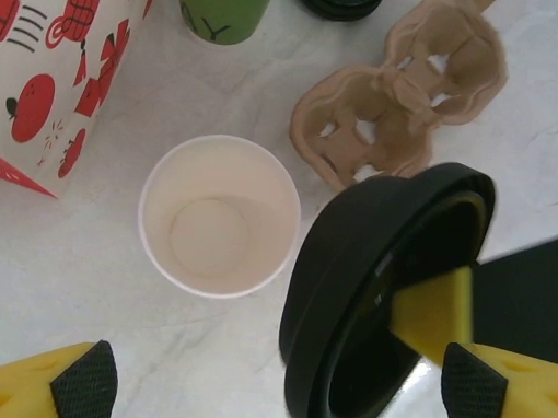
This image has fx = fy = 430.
If the picture were gradually cropped from its right side, which of the brown cardboard carrier or the green paper cup would survive longer? Answer: the green paper cup
If the left and right halves of the photo were swapped, would the part of the printed paper bag located at (31, 38) end up in the left half? Answer: no
Which piece, right or left, would the green paper cup land in if the picture were sliced top to bottom at a point between the green paper cup and the black lid? Answer: left
A robot must accept the correct claim about distance to the camera. Which does it accept: the black lid is nearer or the green paper cup is nearer? Answer: the black lid is nearer
From the camera's point of view, which way should the gripper move to get away from the brown cardboard carrier, right or left? Answer: left
